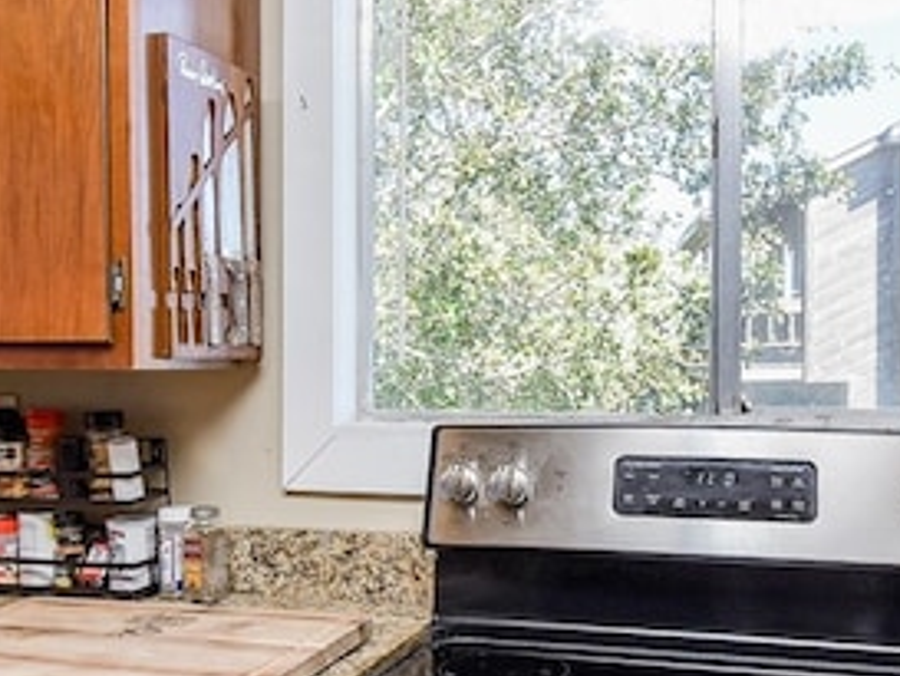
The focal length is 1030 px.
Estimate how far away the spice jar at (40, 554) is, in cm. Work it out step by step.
Edge pixels: (37, 512), (38, 588)
Actual span ≈ 11.4 cm
Span in pixels = √((38 - 37)² + (588 - 512)²) = 76 px
Depth = focal length · actual span / span in pixels = 1030 · 11.4 / 76 = 154.5 cm
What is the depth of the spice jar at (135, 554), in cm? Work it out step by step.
Edge pixels: (131, 516), (133, 594)
Actual span ≈ 11.5 cm
Span in pixels = √((133 - 131)² + (594 - 516)²) = 78 px
Depth = focal length · actual span / span in pixels = 1030 · 11.5 / 78 = 151.9 cm
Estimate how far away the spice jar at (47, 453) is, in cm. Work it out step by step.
Edge pixels: (45, 408), (45, 500)
Actual span ≈ 13.9 cm
Span in pixels = 500 - 408 = 92 px
Depth = focal length · actual span / span in pixels = 1030 · 13.9 / 92 = 155.6 cm
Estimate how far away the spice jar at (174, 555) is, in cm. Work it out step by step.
Edge pixels: (174, 504), (174, 596)
Actual span ≈ 13.5 cm
Span in pixels = 596 - 504 = 92 px
Depth = focal length · actual span / span in pixels = 1030 · 13.5 / 92 = 151.1 cm
